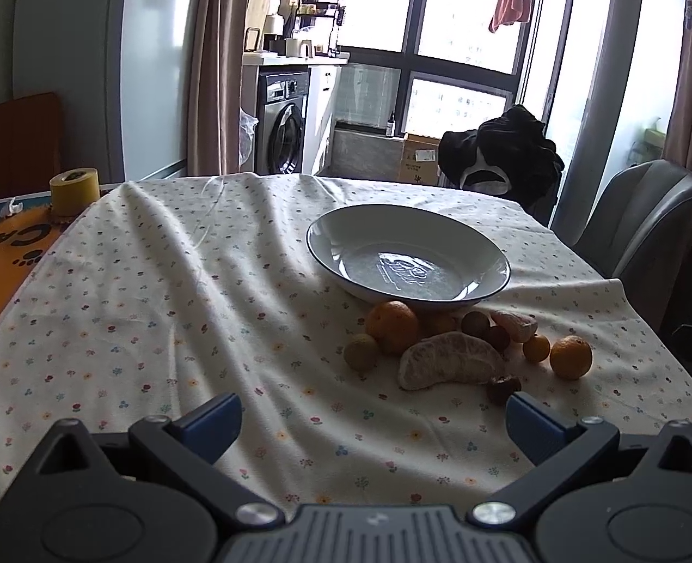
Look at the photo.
Find the distance between the white dark-rimmed plate at <326, 232> and the camera. Measure in centimeters. Number only.
=> 41.9
Is the greenish round fruit at <361, 351> more remote from the camera than the yellow tape roll at <74, 190>? Yes or no?
=> No.
distance camera the kumquat at <537, 348>
Measure in centimeters. Number only.
=> 31.0
Tell me which of the spot at pixel <388, 446> and the peeled pomelo wedge at <448, 361> is more distant from the lens.
=> peeled pomelo wedge at <448, 361>
